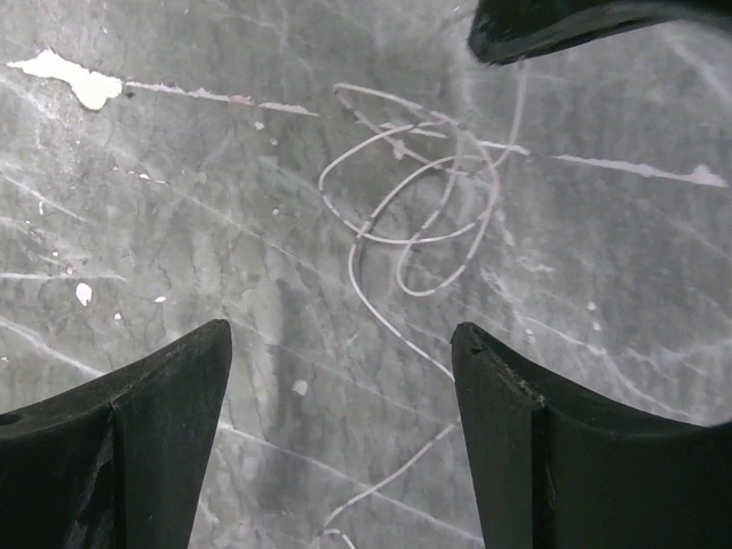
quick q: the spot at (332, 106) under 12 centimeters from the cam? nope
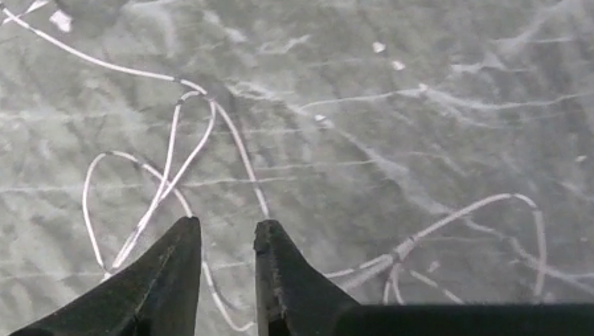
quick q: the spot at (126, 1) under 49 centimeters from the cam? yep
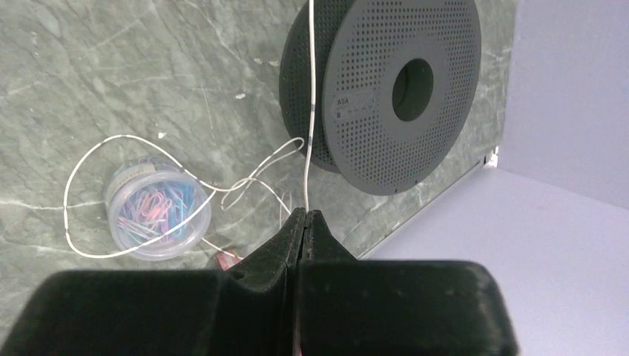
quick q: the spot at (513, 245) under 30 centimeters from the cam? nope
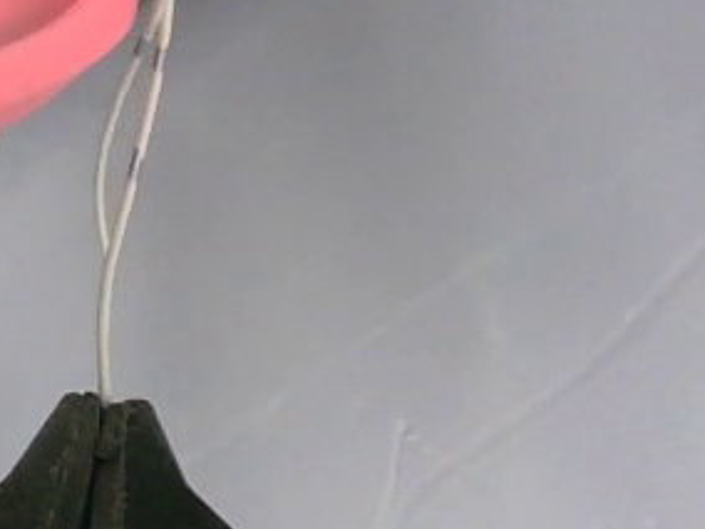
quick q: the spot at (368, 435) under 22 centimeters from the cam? nope
